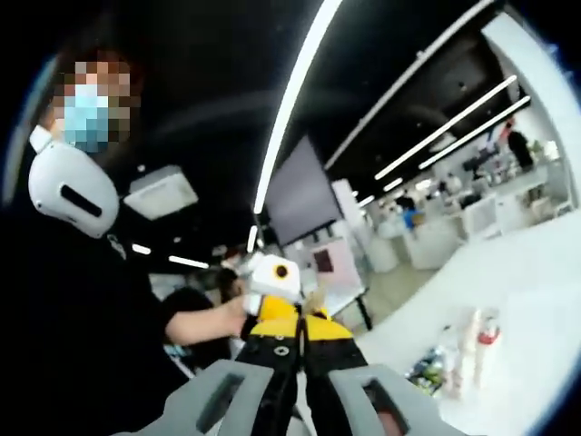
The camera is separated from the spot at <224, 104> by 174 cm.
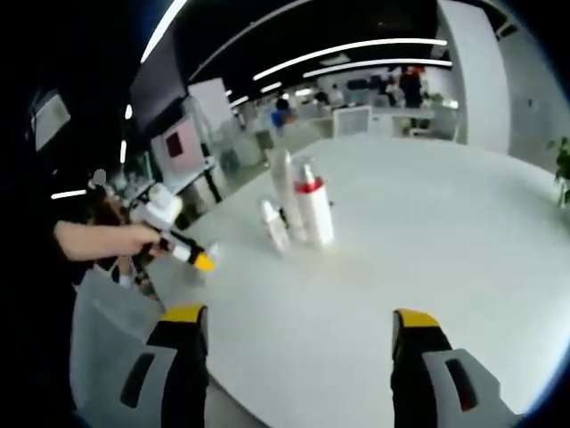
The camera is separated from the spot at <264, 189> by 66 cm.
